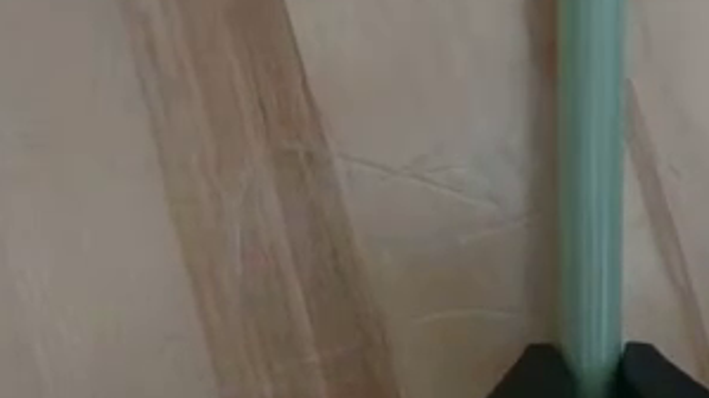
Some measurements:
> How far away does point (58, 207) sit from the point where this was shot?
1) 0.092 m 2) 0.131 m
1) 0.092 m
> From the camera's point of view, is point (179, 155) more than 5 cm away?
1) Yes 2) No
1) Yes
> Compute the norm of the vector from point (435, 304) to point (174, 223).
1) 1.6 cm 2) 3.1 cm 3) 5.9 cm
2) 3.1 cm
